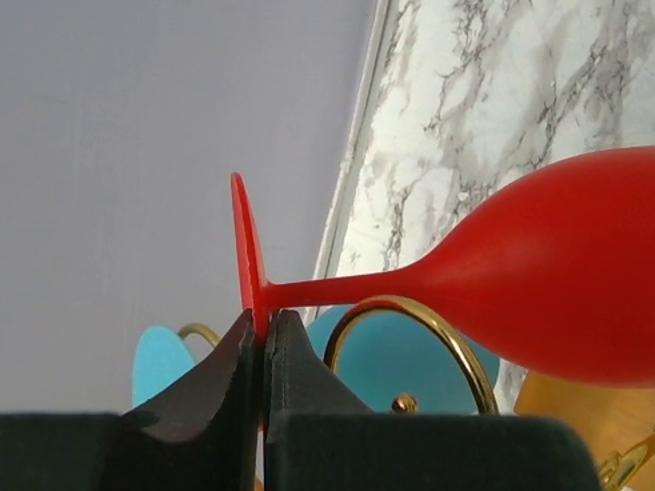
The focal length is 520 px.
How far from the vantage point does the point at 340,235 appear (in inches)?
25.31

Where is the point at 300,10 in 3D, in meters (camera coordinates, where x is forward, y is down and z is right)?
(0.545, -0.244, -0.028)

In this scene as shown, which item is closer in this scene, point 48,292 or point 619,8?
point 619,8

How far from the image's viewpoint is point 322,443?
1.29 inches

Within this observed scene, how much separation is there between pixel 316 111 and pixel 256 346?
51.4 cm

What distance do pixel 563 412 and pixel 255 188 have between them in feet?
1.21

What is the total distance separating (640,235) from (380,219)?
1.460 feet

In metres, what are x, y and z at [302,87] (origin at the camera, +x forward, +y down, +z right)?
(0.577, -0.173, -0.029)

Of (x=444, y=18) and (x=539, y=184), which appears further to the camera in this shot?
(x=444, y=18)

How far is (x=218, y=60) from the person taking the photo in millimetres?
508

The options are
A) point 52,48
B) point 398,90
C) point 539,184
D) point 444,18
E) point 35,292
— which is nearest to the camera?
point 539,184

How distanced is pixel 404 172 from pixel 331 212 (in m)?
0.13

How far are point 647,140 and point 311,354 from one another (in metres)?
0.38

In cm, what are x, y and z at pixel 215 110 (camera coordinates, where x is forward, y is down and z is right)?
(52.3, -13.6, -11.3)

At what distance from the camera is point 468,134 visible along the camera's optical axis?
50.1 centimetres

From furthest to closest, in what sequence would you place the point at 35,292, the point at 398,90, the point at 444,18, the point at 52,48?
1. the point at 398,90
2. the point at 444,18
3. the point at 35,292
4. the point at 52,48

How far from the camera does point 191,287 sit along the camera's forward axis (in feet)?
1.89

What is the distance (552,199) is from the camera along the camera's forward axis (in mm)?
156

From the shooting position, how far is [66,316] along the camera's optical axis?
1.627ft

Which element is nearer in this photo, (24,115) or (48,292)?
(24,115)

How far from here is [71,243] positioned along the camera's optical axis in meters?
0.48

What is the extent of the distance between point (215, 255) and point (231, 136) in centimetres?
13.3

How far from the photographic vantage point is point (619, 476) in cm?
29.1
